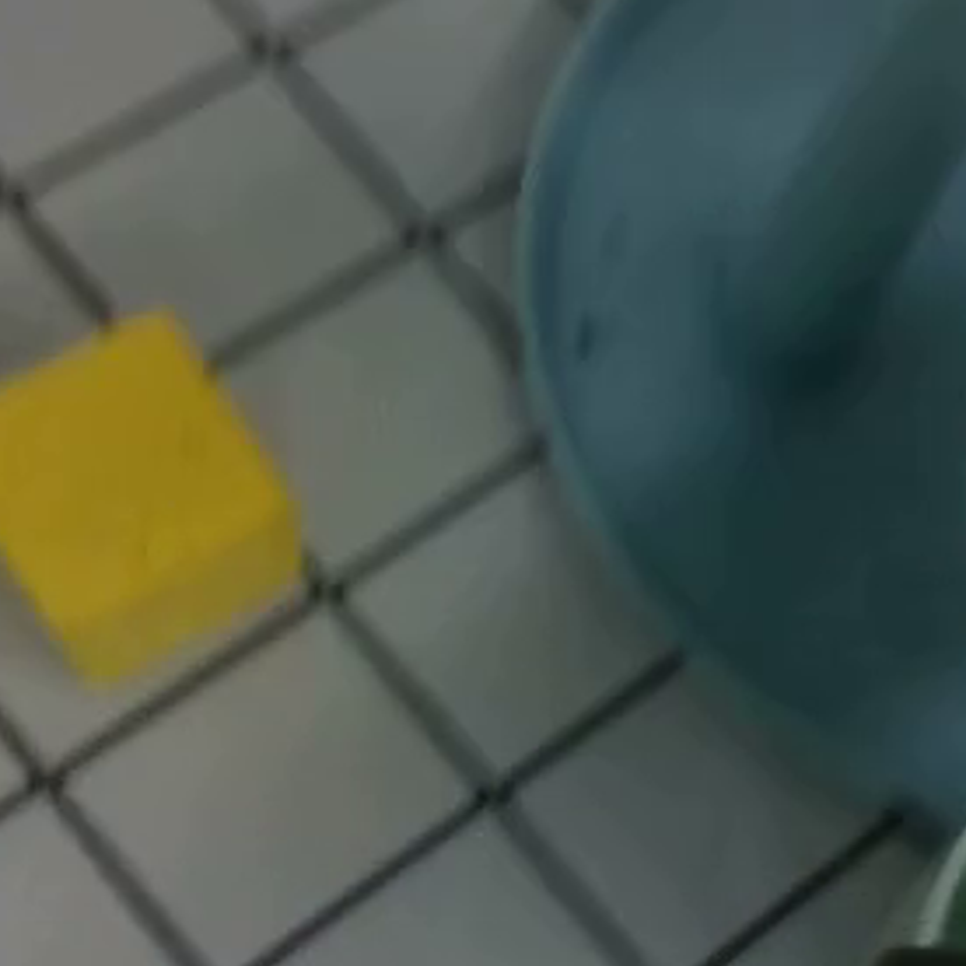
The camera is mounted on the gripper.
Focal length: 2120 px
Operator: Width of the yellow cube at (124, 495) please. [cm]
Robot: about 4.0 centimetres
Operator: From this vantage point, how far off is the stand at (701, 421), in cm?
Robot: about 37.1 centimetres
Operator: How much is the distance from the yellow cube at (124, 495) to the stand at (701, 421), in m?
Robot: about 0.103 metres
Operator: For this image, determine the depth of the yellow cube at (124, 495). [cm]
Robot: about 31.2 centimetres
